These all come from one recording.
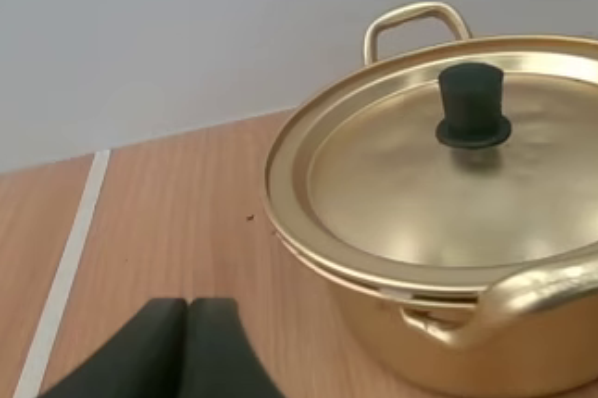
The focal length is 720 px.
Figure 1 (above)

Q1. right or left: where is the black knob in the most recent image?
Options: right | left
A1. right

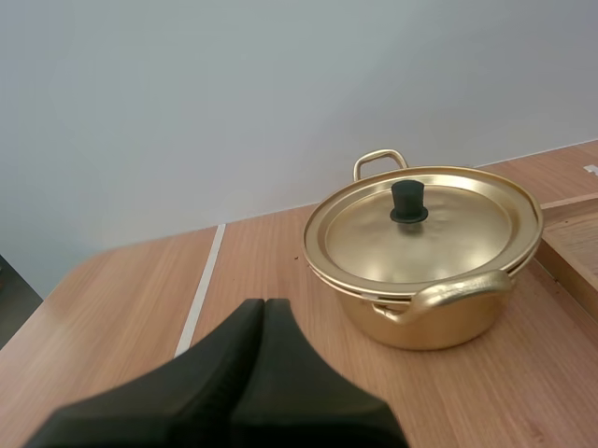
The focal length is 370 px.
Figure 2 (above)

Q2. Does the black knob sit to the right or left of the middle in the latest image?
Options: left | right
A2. right

